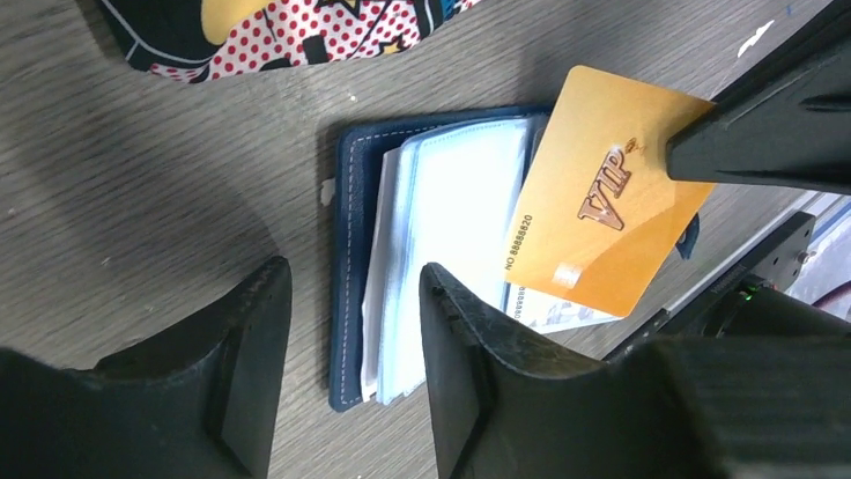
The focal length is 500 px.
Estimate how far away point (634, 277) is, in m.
0.177
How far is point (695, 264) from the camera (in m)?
0.310
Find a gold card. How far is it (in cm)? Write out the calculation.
Pixel: (604, 213)
Edge pixels: (531, 167), (691, 218)
Size in pixels = √((691 - 531)² + (218 - 167)²) = 168 px
Real size ≈ 5.4 cm
Depth = focal length × real size / size in pixels = 500 × 5.4 / 168 = 16.1 cm
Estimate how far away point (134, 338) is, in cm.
13.5
